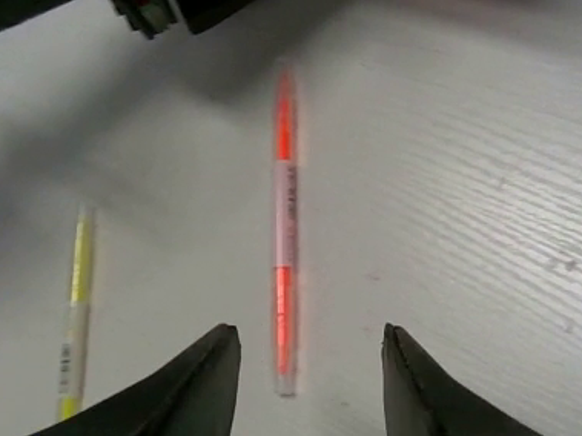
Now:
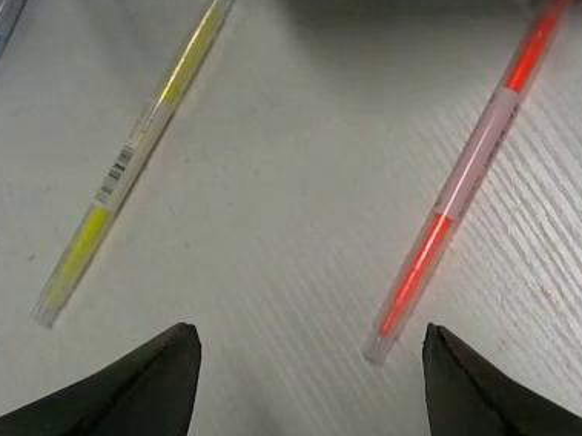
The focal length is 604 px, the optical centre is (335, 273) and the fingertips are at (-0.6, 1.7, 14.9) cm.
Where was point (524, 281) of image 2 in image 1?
[359, 277]
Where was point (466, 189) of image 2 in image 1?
[285, 240]
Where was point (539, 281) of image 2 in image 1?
[368, 271]
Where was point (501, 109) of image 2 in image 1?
[280, 178]
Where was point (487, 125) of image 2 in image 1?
[279, 190]
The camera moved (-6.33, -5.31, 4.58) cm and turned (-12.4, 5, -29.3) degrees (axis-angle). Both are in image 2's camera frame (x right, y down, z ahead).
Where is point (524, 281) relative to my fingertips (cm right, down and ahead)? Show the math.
Match in image 1: (359, 277)
Lens distortion: small
Corrected for the turn = (359, 277) rotated by (12.4, -5, 29.3) degrees = (336, 148)
Disparity in x = 336 − 524 = -188 px
Pixels from centre = 336 − 335 = 1 px
Depth = (focal length × move right − pixels from centre × move ahead) ÷ disparity = (604 × (-6.33) − 1 × 4.58) ÷ (-188) = (-3823.32 − 4.58) ÷ (-188) = -3827.9 ÷ (-188) = 20.4 cm
Right of the camera = (x − centre x) × depth ÷ focal length = (524 − 335) × 20.4 ÷ 604 = 6.4 cm
Down from the camera = (y − centre y) × depth ÷ focal length = (281 − 273) × 20.4 ÷ 604 = 0.3 cm
From the fingertips = (right, down, depth) − fingertips = (6.4, 0.3, 20.4) − (-0.6, 1.7, 14.9) = (7.0, -1.4, 5.5) cm
If I closed now, would that point be between the fingertips? no
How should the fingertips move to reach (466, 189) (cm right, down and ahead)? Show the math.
Match in image 1: (285, 240)
Lens distortion: small
Corrected for the turn = (285, 240) rotated by (12.4, -5, 29.3) degrees = (288, 75)
Disparity in x = 288 − 466 = -178 px
Pixels from centre = 288 − 335 = -47 px
Depth = (focal length × move right − pixels from centre × move ahead) ÷ disparity = (604 × (-6.33) − (-47) × 4.58) ÷ (-178) = (-3823.32 − (-215.26)) ÷ (-178) = -3608.06 ÷ (-178) = 20.3 cm
Right of the camera = (x − centre x) × depth ÷ focal length = (466 − 335) × 20.3 ÷ 604 = 4.4 cm
Down from the camera = (y − centre y) × depth ÷ focal length = (189 − 273) × 20.3 ÷ 604 = -2.8 cm
From the fingertips = (right, down, depth) − fingertips = (4.4, -2.8, 20.3) − (-0.6, 1.7, 14.9) = (5.0, -4.5, 5.4) cm
If I closed now, would that point be between the fingertips? no
